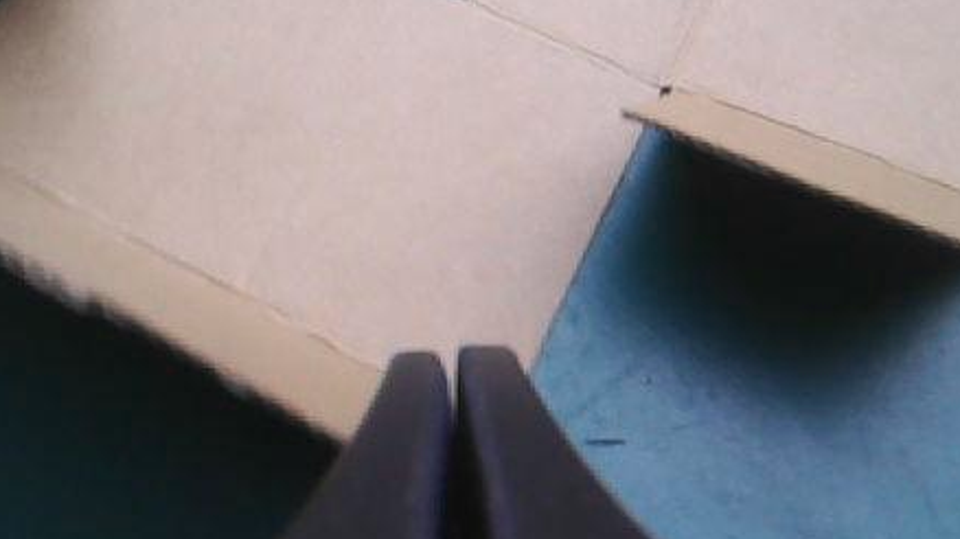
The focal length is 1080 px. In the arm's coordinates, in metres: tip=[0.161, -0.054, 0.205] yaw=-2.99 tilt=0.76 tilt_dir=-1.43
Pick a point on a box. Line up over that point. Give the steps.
Box: pixel (406, 158)
Where the gripper would land: (445, 522)
Offset right in the image: about -0.007 m
Offset up in the image: about 0.091 m
Image right, in the arm's axes = (cos(yaw), sin(yaw)) = (cos(-2.99), sin(-2.99)) = (-0.989, -0.151)
Image up, in the arm's axes = (-sin(yaw), cos(yaw)) = (0.151, -0.989)
Move = offset right * image right + offset up * image up = -0.007 * (-0.989, -0.151) + 0.091 * (0.151, -0.989) = (0.021, -0.089) m
New position = tip + move = (0.161, -0.054) + (0.021, -0.089) = (0.182, -0.143) m
Distance to move = sqrt(0.021^2 + (-0.089)^2) = 0.091 m
Already lined up (within 0.02 m)? 0.091 >= 0.02, so no
